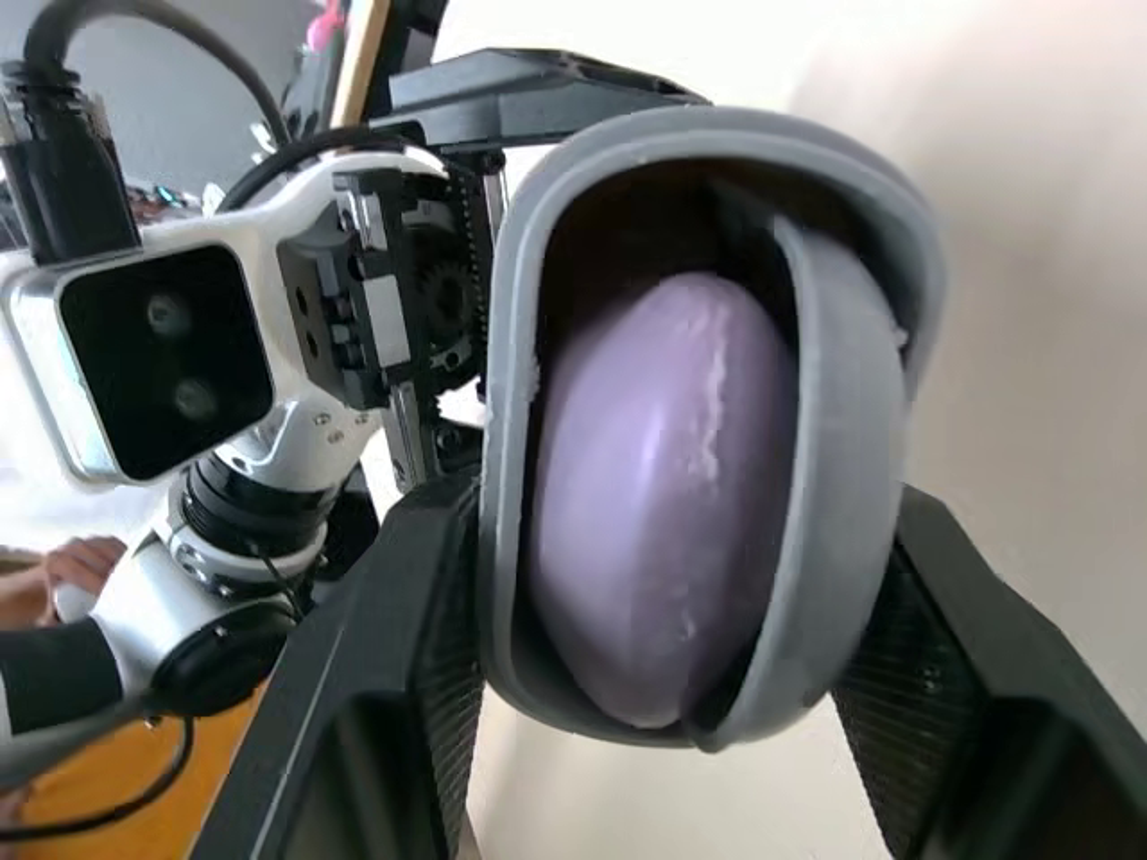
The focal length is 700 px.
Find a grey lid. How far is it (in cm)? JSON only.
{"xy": [834, 484], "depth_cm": 5.8}
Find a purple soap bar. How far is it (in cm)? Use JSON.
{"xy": [671, 398], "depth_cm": 5.8}
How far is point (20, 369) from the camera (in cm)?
12.3
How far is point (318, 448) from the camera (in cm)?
26.3
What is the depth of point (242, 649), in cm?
29.0
